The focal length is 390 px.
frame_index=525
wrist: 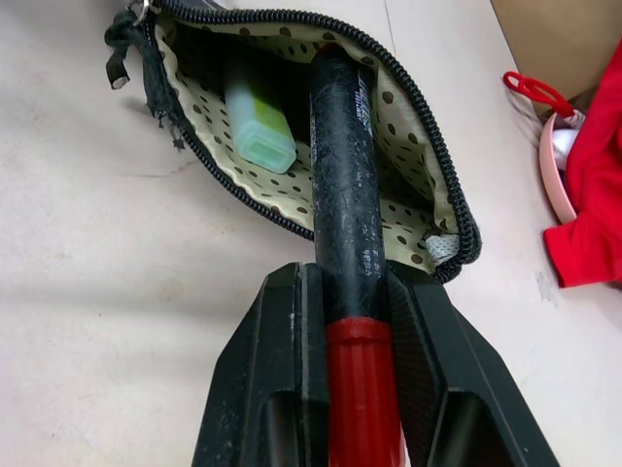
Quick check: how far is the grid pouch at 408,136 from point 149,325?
14.9 cm.
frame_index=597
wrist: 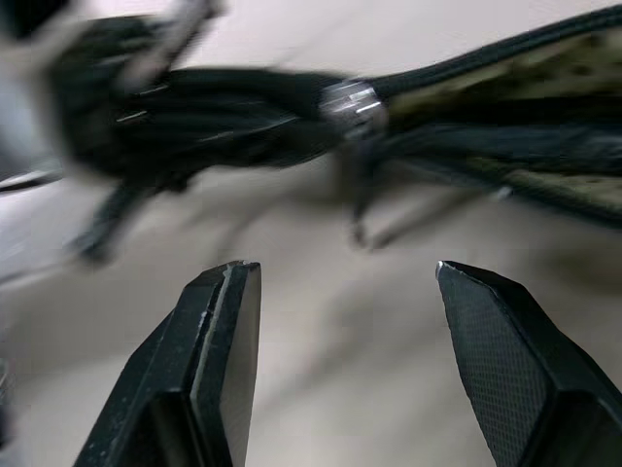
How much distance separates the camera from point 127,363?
6.1 cm.
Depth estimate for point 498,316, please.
7.1 cm.
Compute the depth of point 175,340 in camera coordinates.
6.3 cm.
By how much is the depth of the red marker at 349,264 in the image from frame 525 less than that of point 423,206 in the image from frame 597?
7.4 cm.
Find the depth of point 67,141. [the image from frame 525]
19.2 cm.
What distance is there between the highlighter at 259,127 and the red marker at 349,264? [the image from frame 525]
6.6 cm.
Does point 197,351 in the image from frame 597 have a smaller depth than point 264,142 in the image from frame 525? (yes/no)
Yes.
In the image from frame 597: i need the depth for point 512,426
6.7 cm.
